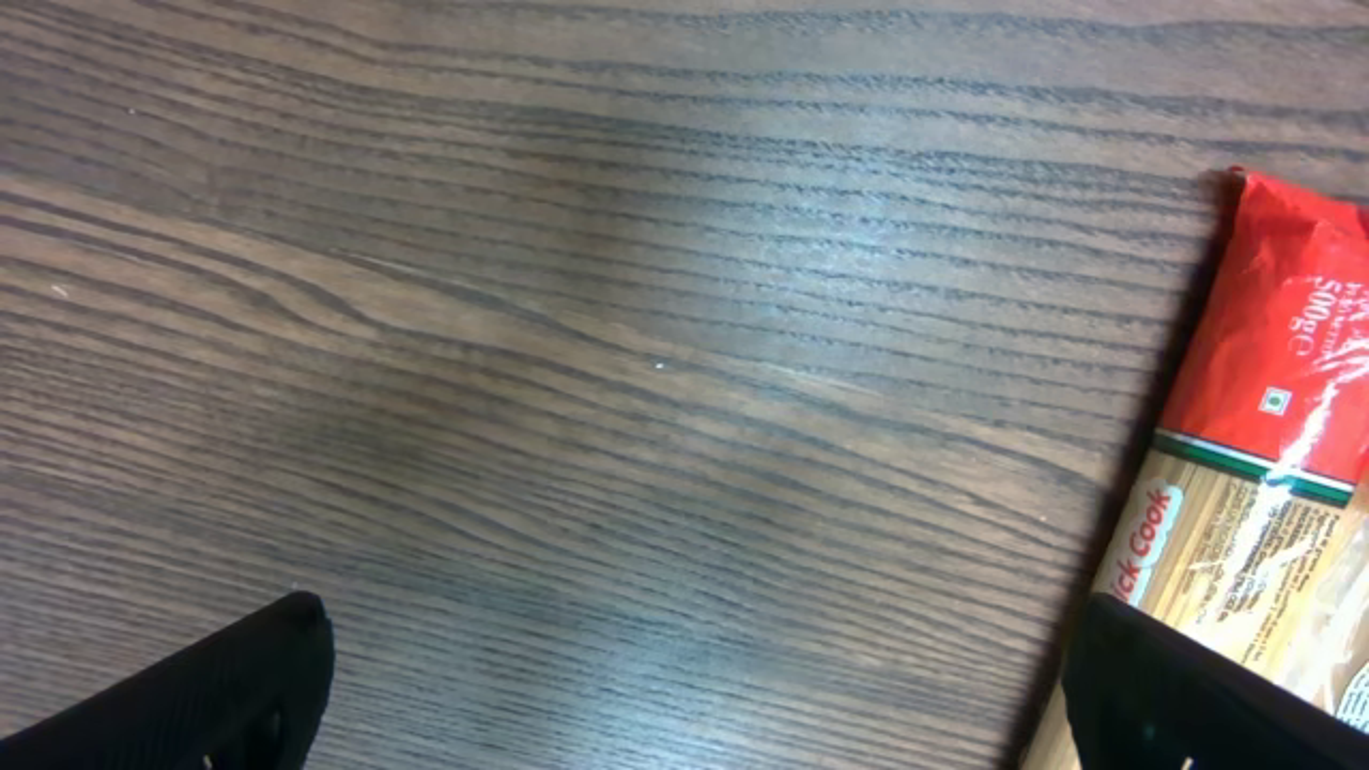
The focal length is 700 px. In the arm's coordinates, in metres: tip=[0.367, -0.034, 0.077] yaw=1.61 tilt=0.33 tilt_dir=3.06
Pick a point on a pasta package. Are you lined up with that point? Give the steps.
Pasta package: at (1237, 552)
Going straight down, the gripper lands at: (671, 474)
Offset right in the picture ≈ 0.137 m
Offset up in the picture ≈ -0.014 m
Picture right, in the arm's axes = (cos(yaw), sin(yaw)) = (cos(1.61), sin(1.61)) = (-0.039, 0.999)
Picture up, in the arm's axes = (-sin(yaw), cos(yaw)) = (-0.999, -0.039)
Move = offset right · picture right + offset up · picture up = 0.137 · (-0.039, 0.999) + (-0.014) · (-0.999, -0.039) = (0.009, 0.137) m
Target = tip + move = (0.367, -0.034) + (0.009, 0.137) = (0.376, 0.103) m
Length of the move = √(0.009² + 0.137²) = 0.137 m
Lined up (within 0.02 m)? 0.137 ≥ 0.02, so no
